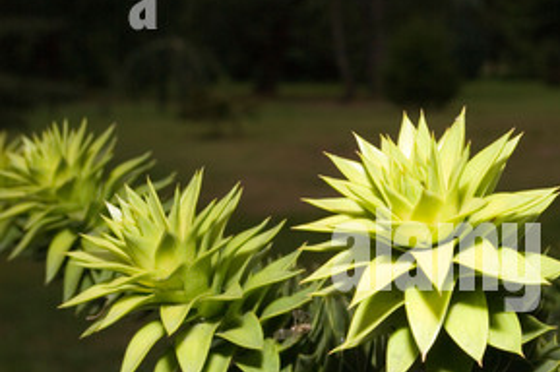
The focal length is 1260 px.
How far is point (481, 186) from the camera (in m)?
0.555
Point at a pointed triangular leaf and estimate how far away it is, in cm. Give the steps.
Position in the image: (425, 314)
Opposite edges: (423, 357), (427, 291)
Apparent size = √((427 − 423)² + (357 − 291)²) = 66 px
True size ≈ 2.8 cm
Distance from the camera = focal length × true size / apparent size = 1260 × 2.8 / 66 = 53.5 cm
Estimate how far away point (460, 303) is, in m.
0.539
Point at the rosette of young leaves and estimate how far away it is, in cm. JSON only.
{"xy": [433, 252], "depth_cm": 52.5}
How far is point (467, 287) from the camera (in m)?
0.538
